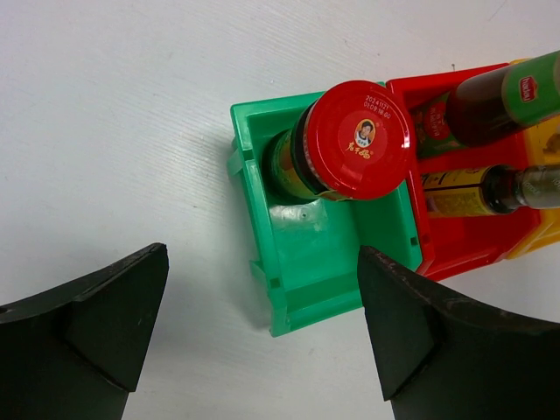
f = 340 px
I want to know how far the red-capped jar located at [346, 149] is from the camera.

Roughly 18.4 cm.

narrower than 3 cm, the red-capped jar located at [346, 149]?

No

